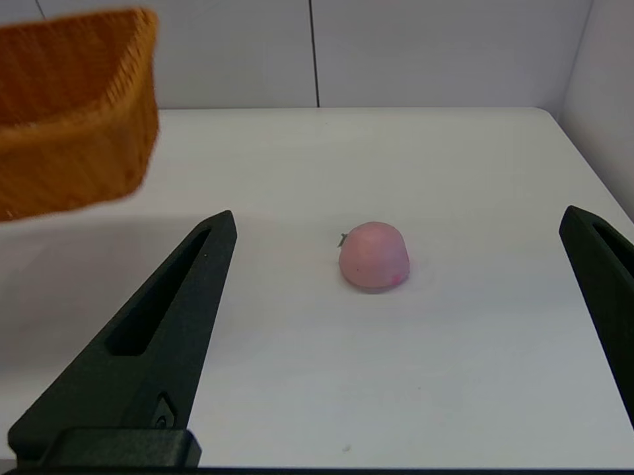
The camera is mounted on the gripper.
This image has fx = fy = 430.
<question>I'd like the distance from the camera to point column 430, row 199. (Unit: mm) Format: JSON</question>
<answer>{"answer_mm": 468}</answer>
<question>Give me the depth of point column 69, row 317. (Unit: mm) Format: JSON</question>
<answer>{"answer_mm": 376}</answer>
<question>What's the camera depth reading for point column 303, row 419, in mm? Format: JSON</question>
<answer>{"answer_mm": 282}</answer>
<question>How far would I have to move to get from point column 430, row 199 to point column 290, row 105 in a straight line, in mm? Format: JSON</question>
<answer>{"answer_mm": 331}</answer>
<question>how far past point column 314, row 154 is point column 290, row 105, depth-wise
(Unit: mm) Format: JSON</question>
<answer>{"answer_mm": 123}</answer>
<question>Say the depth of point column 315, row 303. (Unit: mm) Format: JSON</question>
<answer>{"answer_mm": 362}</answer>
